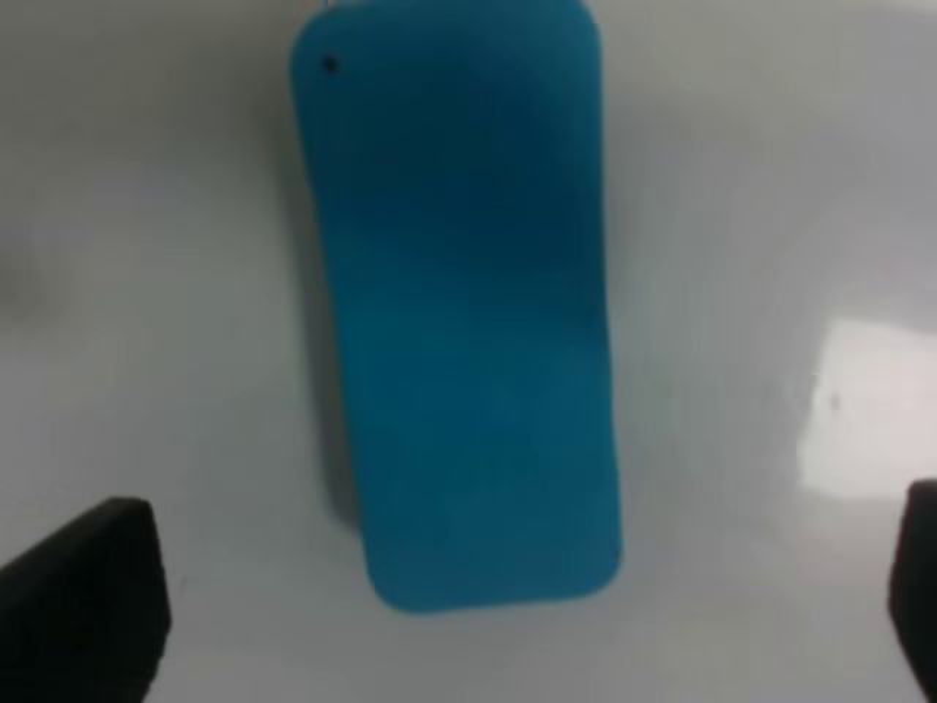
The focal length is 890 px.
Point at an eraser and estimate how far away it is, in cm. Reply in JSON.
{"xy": [461, 308], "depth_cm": 15.4}
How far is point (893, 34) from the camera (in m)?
0.15
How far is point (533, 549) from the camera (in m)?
0.17
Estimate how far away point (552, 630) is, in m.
0.18
